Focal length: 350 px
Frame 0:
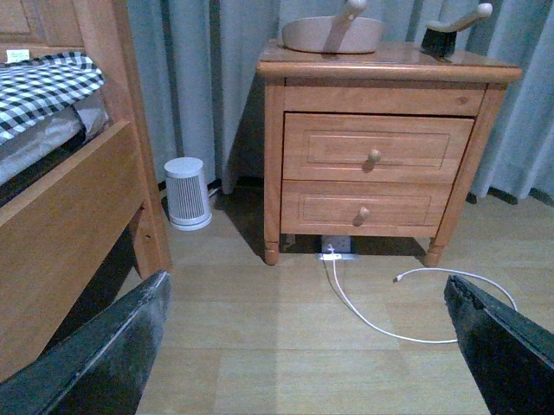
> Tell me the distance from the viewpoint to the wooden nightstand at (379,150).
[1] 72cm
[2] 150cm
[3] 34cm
[1] 72cm
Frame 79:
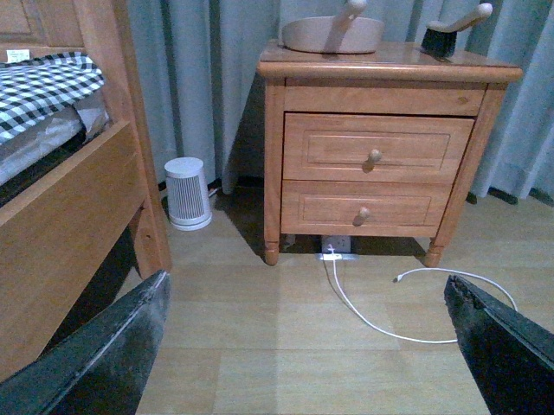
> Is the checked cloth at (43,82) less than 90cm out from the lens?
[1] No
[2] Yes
[2] Yes
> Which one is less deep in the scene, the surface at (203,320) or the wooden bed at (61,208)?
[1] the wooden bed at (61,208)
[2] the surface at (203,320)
[1] the wooden bed at (61,208)
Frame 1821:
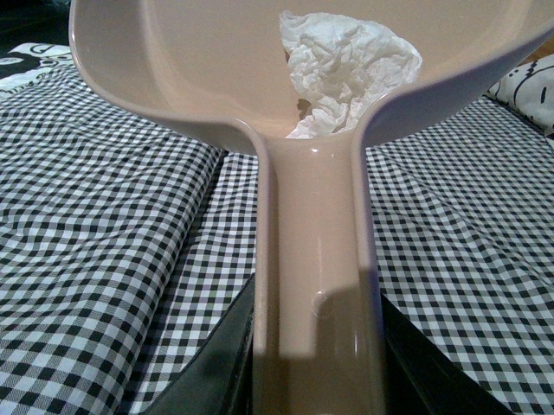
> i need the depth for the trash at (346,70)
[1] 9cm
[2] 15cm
[2] 15cm
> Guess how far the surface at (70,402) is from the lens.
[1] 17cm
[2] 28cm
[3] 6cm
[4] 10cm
[2] 28cm
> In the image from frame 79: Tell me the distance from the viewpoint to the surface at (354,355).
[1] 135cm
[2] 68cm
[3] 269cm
[2] 68cm
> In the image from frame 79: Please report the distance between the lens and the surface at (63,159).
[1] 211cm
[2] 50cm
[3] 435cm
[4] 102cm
[2] 50cm
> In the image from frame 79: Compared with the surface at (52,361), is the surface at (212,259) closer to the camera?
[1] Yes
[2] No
[2] No
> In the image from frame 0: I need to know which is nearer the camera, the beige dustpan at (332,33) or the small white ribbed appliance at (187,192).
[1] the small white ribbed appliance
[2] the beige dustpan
[2] the beige dustpan
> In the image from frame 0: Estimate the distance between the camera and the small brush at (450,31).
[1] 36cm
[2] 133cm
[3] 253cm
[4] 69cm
[4] 69cm
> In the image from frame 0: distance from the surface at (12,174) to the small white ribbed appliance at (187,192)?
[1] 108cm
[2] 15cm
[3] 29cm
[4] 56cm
[4] 56cm
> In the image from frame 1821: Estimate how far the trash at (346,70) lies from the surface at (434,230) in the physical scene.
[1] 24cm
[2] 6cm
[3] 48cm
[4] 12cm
[3] 48cm
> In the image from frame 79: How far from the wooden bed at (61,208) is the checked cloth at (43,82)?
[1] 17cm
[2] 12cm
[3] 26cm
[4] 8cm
[1] 17cm
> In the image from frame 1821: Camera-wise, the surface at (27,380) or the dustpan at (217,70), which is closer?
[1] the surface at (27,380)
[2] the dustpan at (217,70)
[2] the dustpan at (217,70)
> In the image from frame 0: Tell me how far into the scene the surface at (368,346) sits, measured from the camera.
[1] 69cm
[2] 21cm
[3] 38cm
[1] 69cm
